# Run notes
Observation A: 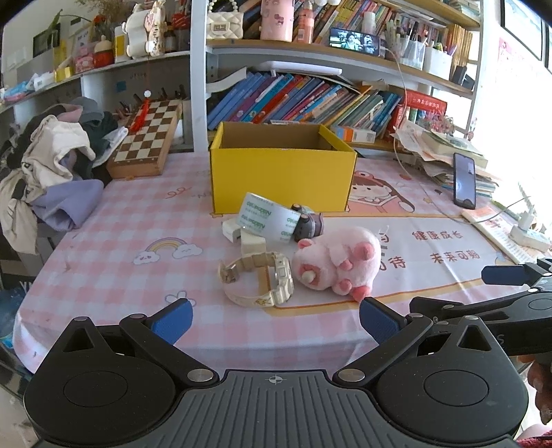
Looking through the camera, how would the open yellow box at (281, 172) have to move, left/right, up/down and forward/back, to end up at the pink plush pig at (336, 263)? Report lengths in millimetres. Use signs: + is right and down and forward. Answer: 60, 133, -124
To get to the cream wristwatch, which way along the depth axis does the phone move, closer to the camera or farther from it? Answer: closer
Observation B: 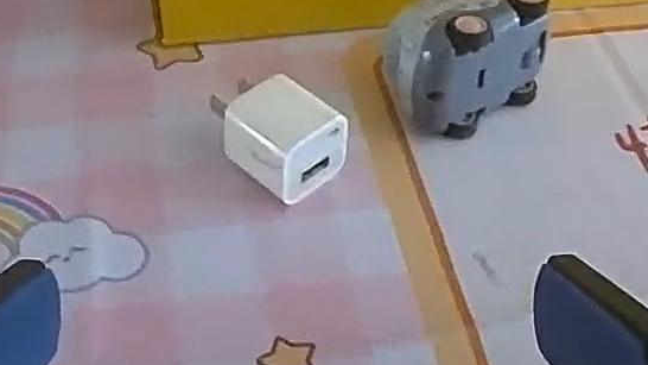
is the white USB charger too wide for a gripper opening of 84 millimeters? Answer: no
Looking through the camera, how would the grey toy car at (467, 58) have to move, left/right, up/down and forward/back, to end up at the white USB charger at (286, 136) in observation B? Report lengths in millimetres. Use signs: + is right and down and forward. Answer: -57, 23, -14
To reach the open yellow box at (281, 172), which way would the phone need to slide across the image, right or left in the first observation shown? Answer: left
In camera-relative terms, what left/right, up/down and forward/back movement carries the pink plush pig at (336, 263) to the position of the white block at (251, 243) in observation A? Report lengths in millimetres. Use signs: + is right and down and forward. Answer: -98, -22, 43
